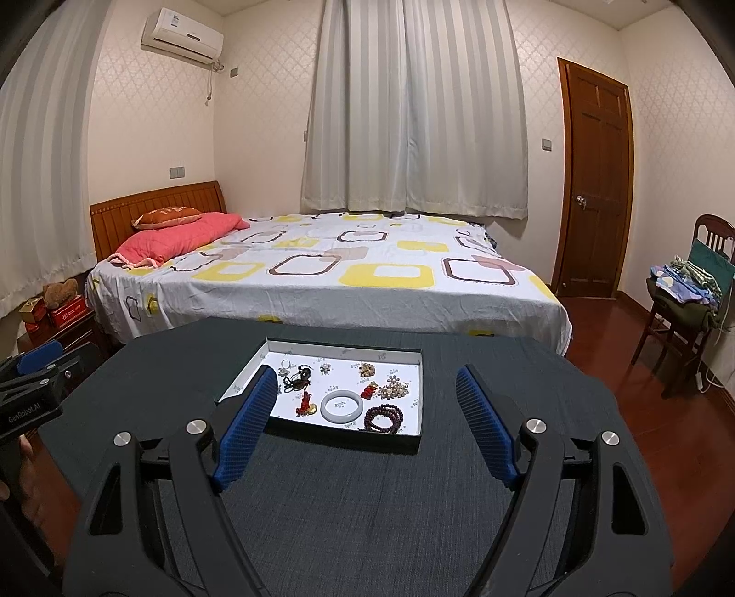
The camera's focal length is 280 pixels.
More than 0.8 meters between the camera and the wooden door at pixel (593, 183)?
yes
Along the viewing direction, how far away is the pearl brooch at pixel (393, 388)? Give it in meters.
0.472
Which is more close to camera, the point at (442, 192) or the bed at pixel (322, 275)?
bed at pixel (322, 275)
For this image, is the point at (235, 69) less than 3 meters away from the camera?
yes
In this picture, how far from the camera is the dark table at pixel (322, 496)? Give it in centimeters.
28.6
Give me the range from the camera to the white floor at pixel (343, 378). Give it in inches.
19.8
